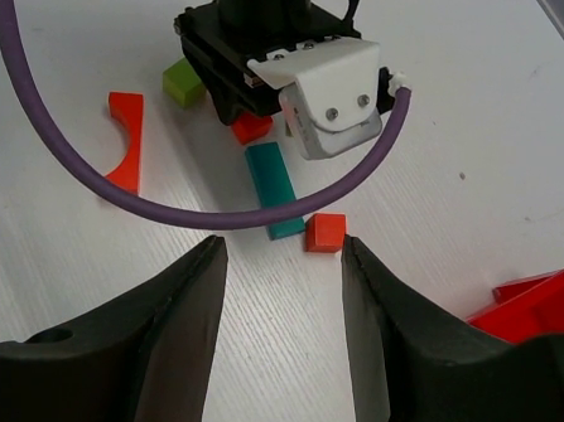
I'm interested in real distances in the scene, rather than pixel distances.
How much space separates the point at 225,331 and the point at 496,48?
392mm

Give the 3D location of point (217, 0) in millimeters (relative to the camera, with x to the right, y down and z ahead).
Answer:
(-38, -124, 289)

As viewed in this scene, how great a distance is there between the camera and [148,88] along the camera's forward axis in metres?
0.397

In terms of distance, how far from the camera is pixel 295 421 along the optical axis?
0.351 m

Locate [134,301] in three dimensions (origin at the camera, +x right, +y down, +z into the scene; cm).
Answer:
(-2.8, 1.7, 9.5)

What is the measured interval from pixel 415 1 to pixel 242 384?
1.303 ft

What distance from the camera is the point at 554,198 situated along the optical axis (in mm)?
459

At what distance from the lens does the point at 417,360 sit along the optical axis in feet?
0.200

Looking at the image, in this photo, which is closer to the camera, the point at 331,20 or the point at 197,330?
the point at 197,330

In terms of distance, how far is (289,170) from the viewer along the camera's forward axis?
0.405m

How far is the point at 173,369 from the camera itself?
92 mm

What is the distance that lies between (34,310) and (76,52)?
0.655ft

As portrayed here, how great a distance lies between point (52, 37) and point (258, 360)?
0.296m

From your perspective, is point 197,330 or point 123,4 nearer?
point 197,330

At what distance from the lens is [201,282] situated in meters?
0.115

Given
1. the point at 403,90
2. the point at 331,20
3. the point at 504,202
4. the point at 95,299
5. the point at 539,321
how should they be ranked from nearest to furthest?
the point at 403,90 < the point at 331,20 < the point at 95,299 < the point at 539,321 < the point at 504,202

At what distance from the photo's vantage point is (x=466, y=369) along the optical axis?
4.3 cm

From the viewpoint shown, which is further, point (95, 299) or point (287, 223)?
point (287, 223)

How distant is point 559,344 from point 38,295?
357mm

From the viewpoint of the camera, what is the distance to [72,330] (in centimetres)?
8.0

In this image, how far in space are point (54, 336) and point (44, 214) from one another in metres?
0.306

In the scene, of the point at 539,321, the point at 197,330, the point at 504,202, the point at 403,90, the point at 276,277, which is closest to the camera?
the point at 197,330

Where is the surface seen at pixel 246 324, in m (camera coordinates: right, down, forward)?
(-0.025, 0.082, 0.363)
